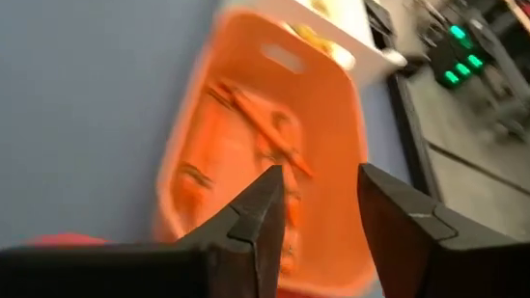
Only counting the approach direction, the orange bin seen at <269, 149> is forward of the fingertip plane by 102 millimeters.
The left/right displacement of the orange bin seen at <269, 149> relative to the tool tip is 24 millimeters left.
